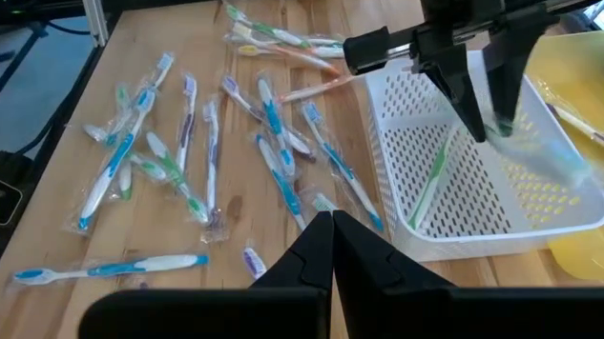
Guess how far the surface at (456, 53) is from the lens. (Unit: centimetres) 20.6
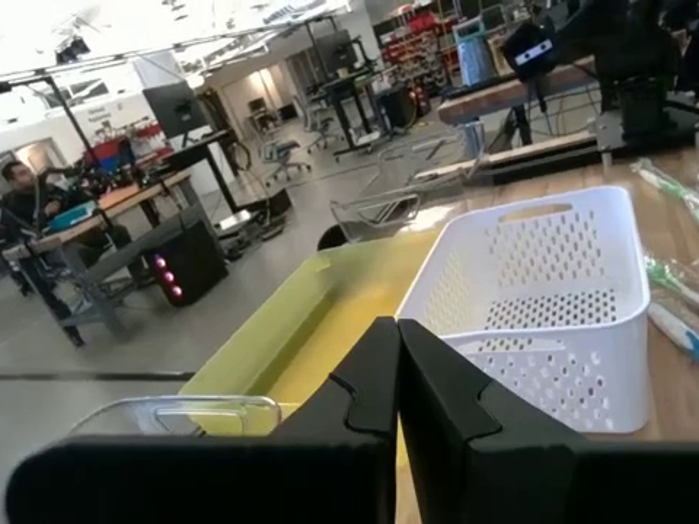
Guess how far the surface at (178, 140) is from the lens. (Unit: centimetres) 440.9
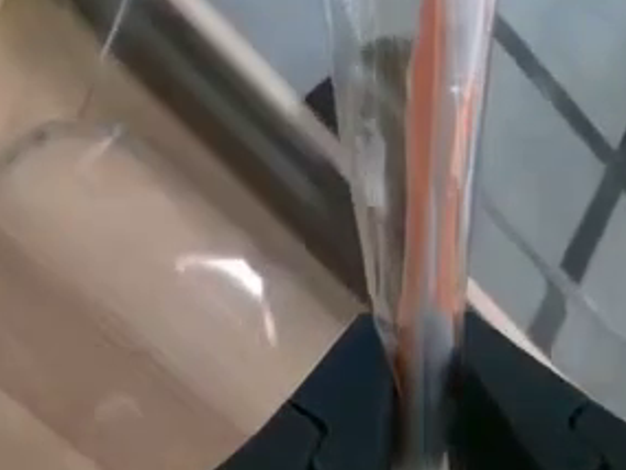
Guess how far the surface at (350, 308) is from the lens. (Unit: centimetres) 24.6
